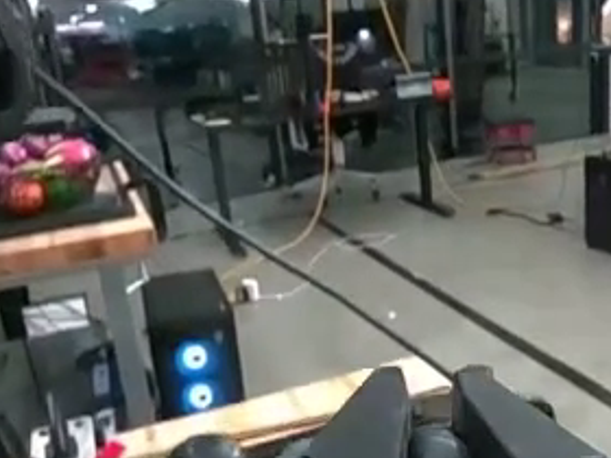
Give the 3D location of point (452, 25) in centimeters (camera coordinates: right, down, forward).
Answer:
(100.5, -137.4, 484.4)

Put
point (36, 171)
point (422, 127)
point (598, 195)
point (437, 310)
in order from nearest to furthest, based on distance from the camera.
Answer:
point (36, 171) → point (437, 310) → point (598, 195) → point (422, 127)

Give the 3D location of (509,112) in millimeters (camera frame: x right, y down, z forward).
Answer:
(1490, -848, 5132)

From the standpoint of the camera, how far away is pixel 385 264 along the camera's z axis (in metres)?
3.596

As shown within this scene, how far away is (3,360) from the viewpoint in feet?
7.534

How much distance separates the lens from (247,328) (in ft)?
9.964

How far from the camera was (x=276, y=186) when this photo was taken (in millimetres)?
4819

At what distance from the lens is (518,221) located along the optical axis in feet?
13.284

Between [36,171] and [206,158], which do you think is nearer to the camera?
[36,171]

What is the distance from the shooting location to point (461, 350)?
2.529 meters

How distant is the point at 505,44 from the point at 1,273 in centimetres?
437.4

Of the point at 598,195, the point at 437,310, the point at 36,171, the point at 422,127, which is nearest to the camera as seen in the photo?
the point at 36,171

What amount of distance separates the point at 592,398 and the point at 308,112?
2.458m

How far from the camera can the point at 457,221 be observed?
4.214 meters

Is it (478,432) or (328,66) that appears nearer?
(478,432)

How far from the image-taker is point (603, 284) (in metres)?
2.967

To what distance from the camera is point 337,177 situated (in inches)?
191.81

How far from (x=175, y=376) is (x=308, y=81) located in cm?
256.2

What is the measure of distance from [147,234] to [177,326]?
436mm

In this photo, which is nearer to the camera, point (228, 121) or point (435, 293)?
point (435, 293)

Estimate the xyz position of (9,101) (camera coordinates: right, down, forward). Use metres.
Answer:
(-0.081, -0.035, 0.208)

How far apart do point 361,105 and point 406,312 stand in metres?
1.529

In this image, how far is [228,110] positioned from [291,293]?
1506 mm
